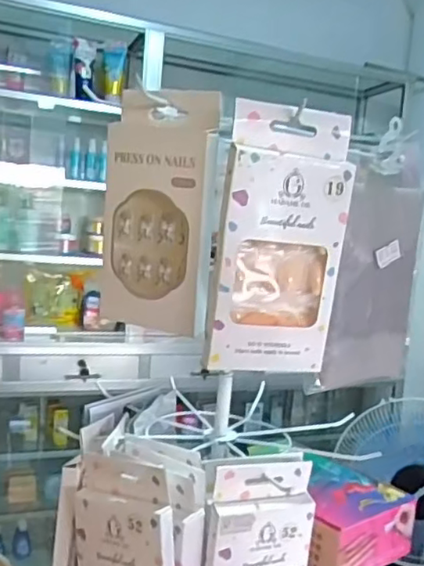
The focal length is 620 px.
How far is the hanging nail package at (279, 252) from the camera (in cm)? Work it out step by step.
Edge pixels: (300, 107), (262, 370)
Actual size ≈ 14.7 cm
Apparent size = √((300 − 262)² + (370 − 107)²) = 266 px
Depth = focal length × actual size ÷ apparent size = 620 × 14.7 ÷ 266 = 34.3 cm
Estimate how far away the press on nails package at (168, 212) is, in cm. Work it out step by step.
Edge pixels: (168, 90), (153, 331)
Actual size ≈ 14.2 cm
Apparent size = √((168 − 153)² + (331 − 90)²) = 241 px
Depth = focal length × actual size ÷ apparent size = 620 × 14.2 ÷ 241 = 36.5 cm
